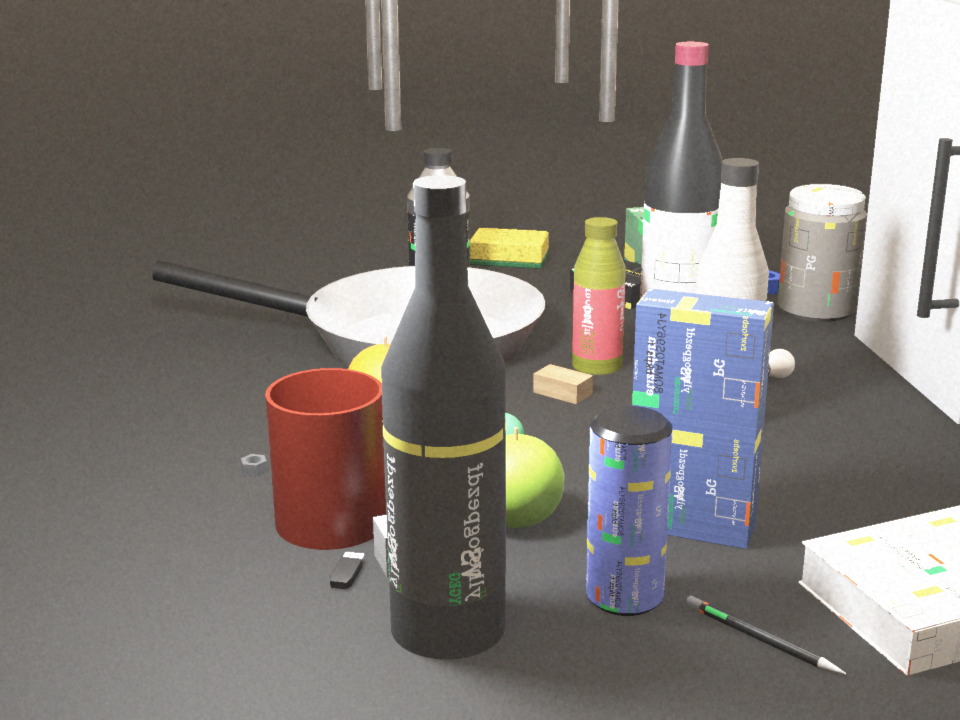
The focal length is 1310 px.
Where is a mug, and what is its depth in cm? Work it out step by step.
Location: (326, 457)
Edge pixels: (322, 369), (329, 549)
Size in pixels = sqrt((329 - 322)**2 + (549 - 369)**2) = 180 px
True size ~ 13.7 cm
Depth = focal length * true size / size in pixels = 1310 * 13.7 / 180 = 99.7 cm
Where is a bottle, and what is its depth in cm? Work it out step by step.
Location: (599, 300)
Edge pixels: (597, 373), (601, 217)
Size in pixels = sqrt((601 - 597)**2 + (373 - 217)**2) = 156 px
True size ~ 15.0 cm
Depth = focal length * true size / size in pixels = 1310 * 15.0 / 156 = 126.0 cm
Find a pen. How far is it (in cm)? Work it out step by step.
Location: (761, 634)
Edge pixels: (686, 599), (845, 673)
Size in pixels = sqrt((845 - 686)**2 + (673 - 599)**2) = 175 px
True size ~ 11.7 cm
Depth = focal length * true size / size in pixels = 1310 * 11.7 / 175 = 87.6 cm
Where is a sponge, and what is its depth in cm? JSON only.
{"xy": [509, 248], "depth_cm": 156.1}
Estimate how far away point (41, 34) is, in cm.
334.0
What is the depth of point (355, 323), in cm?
138.6
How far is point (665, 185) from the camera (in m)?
1.234
